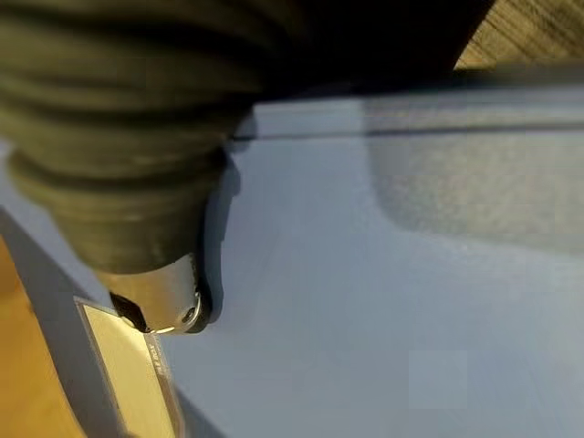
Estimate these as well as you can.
Measure the straight-line distance from the surface at (224, 307) to the surface at (151, 236). Answer in metres. A rough figure will do.

Around 0.04 metres, point to point.

From this vantage point, how far off is the surface at (44, 74)? Answer in metres. A rough figure will do.

It's 0.06 metres away.

Would you say the surface at (130, 190) or the surface at (553, 74) is farther from the camera?

The surface at (130, 190) is more distant.

How far is the surface at (151, 236) from where the picture was taken? Answer in metres. A rough figure will do.

The depth is 0.06 metres.

Work out how far the surface at (224, 307) is from the camera's viewpoint. Answer in metres. A rough figure will do.

0.09 metres, roughly.

Distance, the surface at (94, 49) to the surface at (470, 415)? Answer in metres. A rough figure will do.

approx 0.10 metres

What is the depth value of the surface at (470, 415)? Answer in metres. A rough figure will do.

0.06 metres from the camera.

Tell me the distance between the camera and the surface at (94, 49). Answer in metres. A rough figure will do.

Maybe 0.06 metres.

